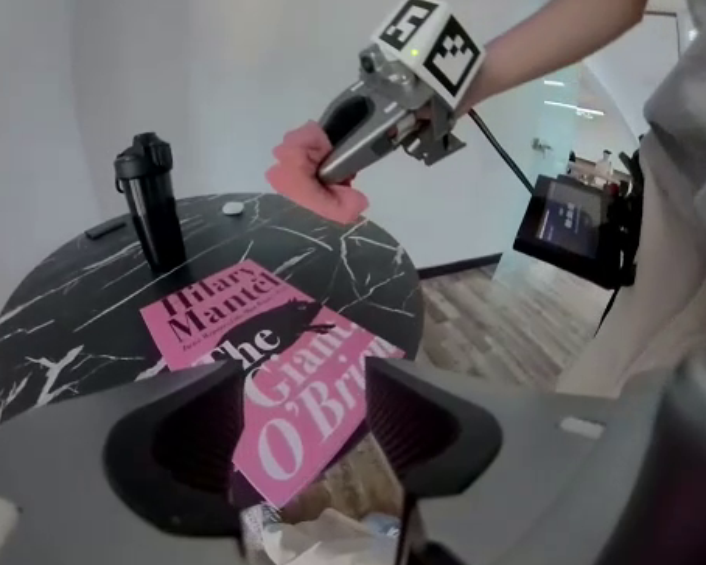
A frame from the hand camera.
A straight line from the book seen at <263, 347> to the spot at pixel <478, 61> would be 0.33m long.
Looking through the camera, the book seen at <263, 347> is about 0.21m away.
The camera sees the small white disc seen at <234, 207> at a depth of 0.56m.
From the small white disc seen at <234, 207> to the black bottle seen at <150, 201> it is 0.32m.
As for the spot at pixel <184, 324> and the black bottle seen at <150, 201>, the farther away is the black bottle seen at <150, 201>.
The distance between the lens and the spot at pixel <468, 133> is 1.06m.
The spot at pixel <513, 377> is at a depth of 0.98m.
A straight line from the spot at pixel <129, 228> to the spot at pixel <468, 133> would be 1.52m long.
